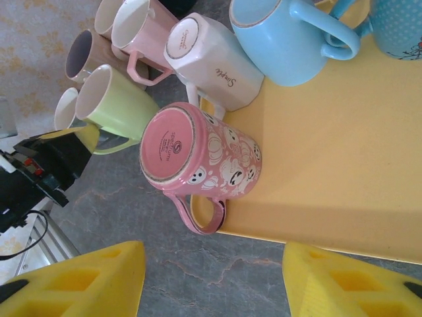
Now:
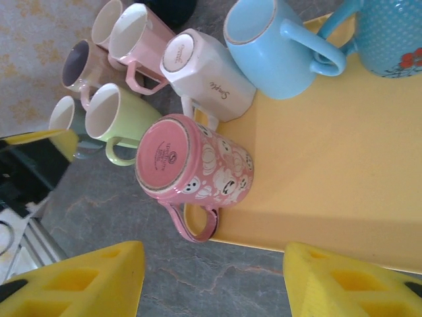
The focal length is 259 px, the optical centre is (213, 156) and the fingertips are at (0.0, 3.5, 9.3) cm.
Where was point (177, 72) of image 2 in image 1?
[181, 58]
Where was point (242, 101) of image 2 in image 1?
[249, 89]
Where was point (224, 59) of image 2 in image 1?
[230, 44]
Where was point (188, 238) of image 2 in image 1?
[195, 230]
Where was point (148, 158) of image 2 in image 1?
[152, 148]
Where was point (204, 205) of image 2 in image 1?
[211, 196]
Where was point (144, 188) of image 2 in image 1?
[148, 179]
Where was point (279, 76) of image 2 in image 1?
[289, 61]
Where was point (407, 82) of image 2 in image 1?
out of view
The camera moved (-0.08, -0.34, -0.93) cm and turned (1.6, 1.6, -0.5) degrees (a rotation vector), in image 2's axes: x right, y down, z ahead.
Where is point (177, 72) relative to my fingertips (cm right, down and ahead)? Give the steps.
Match in image 1: (181, 58)
Lens distortion: small
Without the rotation = (181, 58) rotated by (-1.6, -1.6, 0.5) degrees = (175, 66)
Parallax in y = 66 - 72 = -6 px, too small to triangulate
Depth by eye: about 27.3 cm
Right of the camera = (x - centre x) * depth / focal length = (177 - 213) * 27.3 / 259 = -3.8 cm
Down from the camera = (y - centre y) * depth / focal length = (72 - 156) * 27.3 / 259 = -8.9 cm
Offset = (right, down, depth) - fingertips = (-3.8, -8.9, 27.3) - (0.0, 3.5, 9.3) = (-3.8, -12.4, 18.0) cm
Would closing now pinch that exact spot? no
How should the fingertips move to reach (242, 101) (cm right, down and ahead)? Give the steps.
Match in image 1: (249, 89)
Lens distortion: small
Without the rotation = (249, 89) rotated by (-1.6, -1.6, 0.5) degrees = (242, 97)
Parallax in y = 97 - 101 = -4 px, too small to triangulate
Depth by eye: about 32.9 cm
Right of the camera = (x - centre x) * depth / focal length = (242 - 213) * 32.9 / 259 = 3.7 cm
Down from the camera = (y - centre y) * depth / focal length = (101 - 156) * 32.9 / 259 = -7.0 cm
Offset = (right, down, depth) - fingertips = (3.7, -7.0, 32.9) - (0.0, 3.5, 9.3) = (3.7, -10.5, 23.6) cm
Would closing now pinch that exact spot? no
